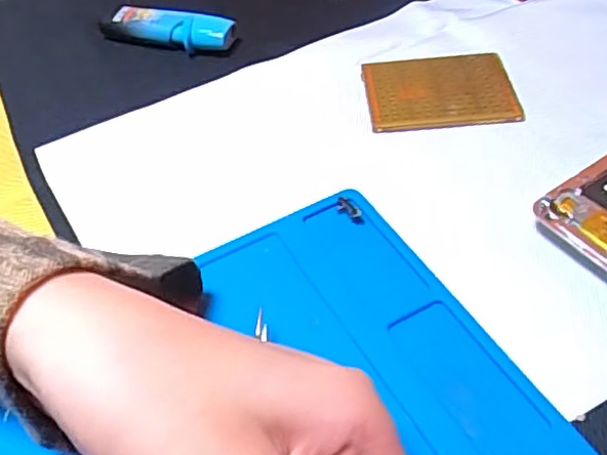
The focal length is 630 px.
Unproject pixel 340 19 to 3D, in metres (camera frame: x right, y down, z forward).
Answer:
(0.022, -0.123, 0.376)

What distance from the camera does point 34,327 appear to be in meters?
0.15

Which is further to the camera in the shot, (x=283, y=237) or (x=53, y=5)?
(x=53, y=5)

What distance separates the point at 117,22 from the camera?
375 millimetres

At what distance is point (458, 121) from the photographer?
308 mm

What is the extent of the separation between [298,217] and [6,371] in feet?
0.47

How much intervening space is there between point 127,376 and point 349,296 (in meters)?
0.12

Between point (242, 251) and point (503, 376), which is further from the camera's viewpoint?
point (242, 251)

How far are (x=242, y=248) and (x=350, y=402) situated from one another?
0.12m

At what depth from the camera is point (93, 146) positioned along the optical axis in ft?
1.11

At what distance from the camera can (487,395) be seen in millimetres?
214

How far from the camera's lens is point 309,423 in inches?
5.98

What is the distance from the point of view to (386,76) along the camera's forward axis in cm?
33.9

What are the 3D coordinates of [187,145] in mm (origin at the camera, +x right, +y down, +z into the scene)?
(-67, -48, 367)

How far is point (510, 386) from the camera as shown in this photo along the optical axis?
215 millimetres

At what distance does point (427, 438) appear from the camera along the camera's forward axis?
206 millimetres

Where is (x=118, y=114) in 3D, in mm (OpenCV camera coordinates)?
(-97, -59, 331)

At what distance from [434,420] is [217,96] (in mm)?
219

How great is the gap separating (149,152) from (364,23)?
147 mm

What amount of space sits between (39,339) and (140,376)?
27 mm

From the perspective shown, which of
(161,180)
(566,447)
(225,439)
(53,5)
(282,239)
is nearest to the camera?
(225,439)

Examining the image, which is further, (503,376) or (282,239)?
(282,239)

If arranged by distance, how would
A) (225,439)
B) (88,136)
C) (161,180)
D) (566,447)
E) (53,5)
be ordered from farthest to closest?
(53,5)
(161,180)
(88,136)
(566,447)
(225,439)
